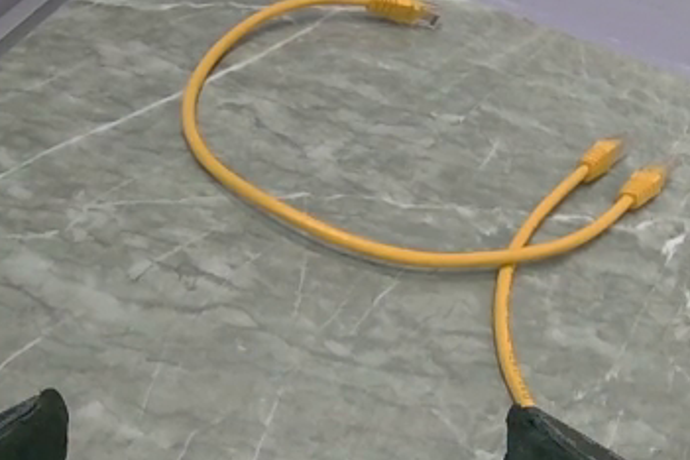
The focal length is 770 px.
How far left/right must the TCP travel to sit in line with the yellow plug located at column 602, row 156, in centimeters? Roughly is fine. right 14cm
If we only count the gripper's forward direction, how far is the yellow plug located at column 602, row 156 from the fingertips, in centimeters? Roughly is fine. about 22cm
